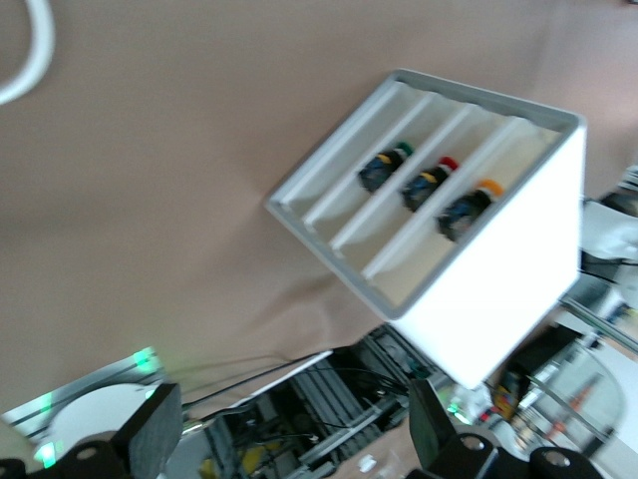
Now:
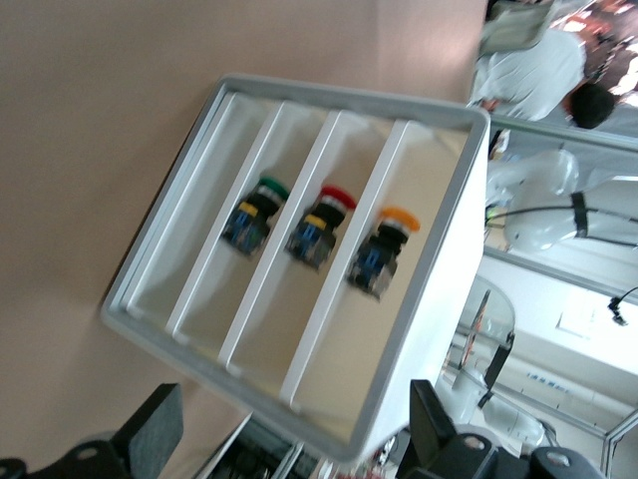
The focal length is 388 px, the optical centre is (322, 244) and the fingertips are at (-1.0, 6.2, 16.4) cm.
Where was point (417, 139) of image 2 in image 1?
[525, 134]
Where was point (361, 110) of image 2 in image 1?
[487, 106]
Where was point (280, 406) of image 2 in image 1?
[360, 277]
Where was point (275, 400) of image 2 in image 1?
[358, 274]
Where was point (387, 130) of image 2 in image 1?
[501, 122]
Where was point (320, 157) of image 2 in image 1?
[444, 133]
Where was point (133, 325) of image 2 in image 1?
[282, 213]
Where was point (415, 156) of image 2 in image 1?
[520, 147]
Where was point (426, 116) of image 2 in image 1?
[534, 115]
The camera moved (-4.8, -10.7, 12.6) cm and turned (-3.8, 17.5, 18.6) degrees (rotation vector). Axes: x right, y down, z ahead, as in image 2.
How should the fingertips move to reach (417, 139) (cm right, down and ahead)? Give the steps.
Match in image 1: (525, 134)
Lens distortion: small
Corrected for the turn = (525, 134) rotated by (3.8, -17.5, -18.6) degrees = (351, 80)
Parallax in x = 351 - 417 = -66 px
Pixels from centre = 351 - 322 = 29 px
Depth = (focal length × move right - pixels from centre × move ahead) / parallax = (388 × (-4.8) - 29 × 12.6) / (-66) = (-1862.4 - 365.4) / (-66) = -2227.8 / (-66) = 33.8 cm
Right of the camera = (x - centre x) × depth / focal length = (417 - 322) × 33.8 / 388 = 8.3 cm
Down from the camera = (y - centre y) × depth / focal length = (139 - 244) × 33.8 / 388 = -9.1 cm
From the fingertips = (right, down, depth) - fingertips = (8.3, -9.1, 33.8) - (-1.0, 6.2, 16.4) = (9.3, -15.3, 17.4) cm
Is that point where the fingertips would close? no
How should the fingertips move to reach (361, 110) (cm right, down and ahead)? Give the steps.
Match in image 1: (487, 106)
Lens distortion: small
Corrected for the turn = (487, 106) rotated by (3.8, -17.5, -18.6) degrees = (311, 60)
Parallax in x = 311 - 361 = -50 px
Pixels from centre = 311 - 322 = -11 px
Depth = (focal length × move right - pixels from centre × move ahead) / parallax = (388 × (-4.8) - (-11) × 12.6) / (-50) = (-1862.4 - (-138.6)) / (-50) = -1723.8 / (-50) = 34.5 cm
Right of the camera = (x - centre x) × depth / focal length = (361 - 322) × 34.5 / 388 = 3.5 cm
Down from the camera = (y - centre y) × depth / focal length = (110 - 244) × 34.5 / 388 = -11.9 cm
From the fingertips = (right, down, depth) - fingertips = (3.5, -11.9, 34.5) - (-1.0, 6.2, 16.4) = (4.5, -18.1, 18.1) cm
Is that point where the fingertips would close? no
